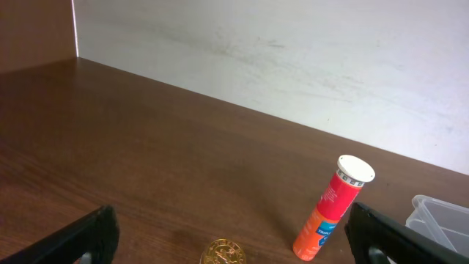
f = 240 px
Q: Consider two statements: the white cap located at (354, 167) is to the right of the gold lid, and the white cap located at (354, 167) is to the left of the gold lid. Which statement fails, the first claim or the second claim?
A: The second claim.
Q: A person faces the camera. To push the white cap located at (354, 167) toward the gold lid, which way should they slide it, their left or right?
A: Right.
